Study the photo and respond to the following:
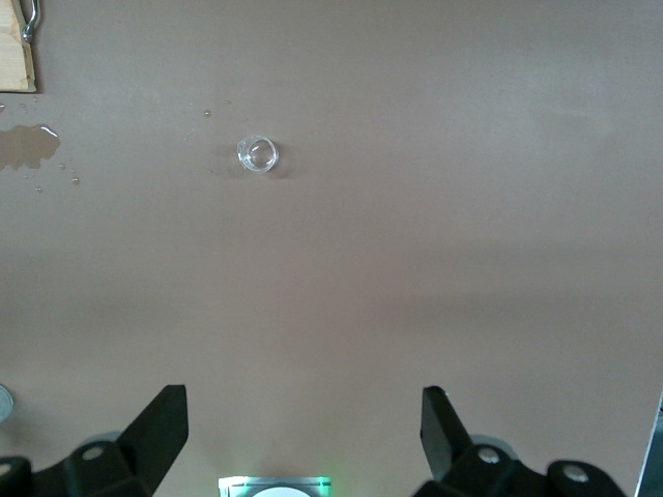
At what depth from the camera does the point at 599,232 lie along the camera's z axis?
626mm

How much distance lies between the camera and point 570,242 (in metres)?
0.628

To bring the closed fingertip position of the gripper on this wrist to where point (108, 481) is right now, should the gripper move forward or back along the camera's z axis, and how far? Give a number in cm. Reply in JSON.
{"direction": "back", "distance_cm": 6.9}

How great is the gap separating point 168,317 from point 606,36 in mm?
763

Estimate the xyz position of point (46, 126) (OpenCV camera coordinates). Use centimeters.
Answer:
(-40.3, -17.3, 55.5)

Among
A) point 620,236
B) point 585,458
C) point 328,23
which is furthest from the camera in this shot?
point 585,458

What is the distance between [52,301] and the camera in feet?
2.016

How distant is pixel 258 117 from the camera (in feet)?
1.849

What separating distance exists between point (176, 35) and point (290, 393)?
22.19 inches

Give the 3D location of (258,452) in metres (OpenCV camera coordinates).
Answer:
(-0.132, 0.353, 0.694)

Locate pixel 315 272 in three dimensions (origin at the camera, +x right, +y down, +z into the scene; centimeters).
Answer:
(-2.9, 3.5, 62.1)

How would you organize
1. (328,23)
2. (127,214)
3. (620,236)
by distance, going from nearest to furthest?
(328,23) < (127,214) < (620,236)

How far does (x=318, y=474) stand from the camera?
0.710 m

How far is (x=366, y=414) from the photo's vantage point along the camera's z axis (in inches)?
26.98

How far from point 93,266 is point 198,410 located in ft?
0.944

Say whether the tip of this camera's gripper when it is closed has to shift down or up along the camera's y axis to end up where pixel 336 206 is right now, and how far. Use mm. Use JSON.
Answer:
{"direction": "up", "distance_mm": 125}

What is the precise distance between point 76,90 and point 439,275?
1.929 feet

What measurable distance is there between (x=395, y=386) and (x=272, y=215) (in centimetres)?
35.0

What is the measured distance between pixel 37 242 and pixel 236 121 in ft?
1.149

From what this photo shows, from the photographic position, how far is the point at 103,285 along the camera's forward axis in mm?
612

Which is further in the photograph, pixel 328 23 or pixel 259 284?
pixel 259 284

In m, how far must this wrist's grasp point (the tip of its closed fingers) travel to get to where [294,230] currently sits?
0.452

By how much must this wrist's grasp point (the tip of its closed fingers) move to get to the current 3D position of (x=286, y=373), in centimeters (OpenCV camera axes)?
(-6.8, 14.3, 49.6)

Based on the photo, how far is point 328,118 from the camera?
22.37 inches

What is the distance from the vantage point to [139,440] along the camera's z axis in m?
0.113

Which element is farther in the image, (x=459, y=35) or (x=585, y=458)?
(x=585, y=458)

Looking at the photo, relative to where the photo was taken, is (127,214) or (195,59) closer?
(195,59)
